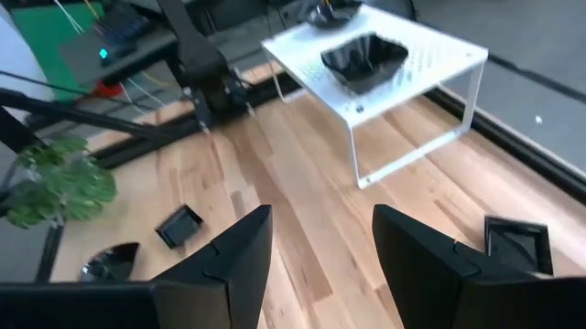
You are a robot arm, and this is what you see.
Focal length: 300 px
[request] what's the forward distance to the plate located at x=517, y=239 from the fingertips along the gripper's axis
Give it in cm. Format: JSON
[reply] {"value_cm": 19.1}
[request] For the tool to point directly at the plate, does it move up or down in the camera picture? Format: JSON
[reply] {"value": "down"}
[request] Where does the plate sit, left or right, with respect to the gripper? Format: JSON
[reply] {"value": "right"}
